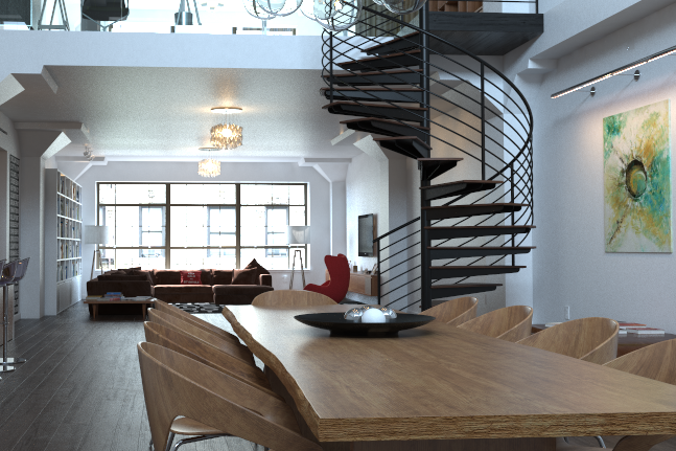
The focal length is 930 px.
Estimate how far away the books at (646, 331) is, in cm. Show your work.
Edge pixels: (626, 330), (665, 332)
Actual size: about 29.1 cm
Size in the image = sqrt((665 - 626)^2 + (332 - 330)^2) = 39 px
Distance from the camera = focal length * actual size / size in the image = 930 * 29.1 / 39 = 693.9 cm
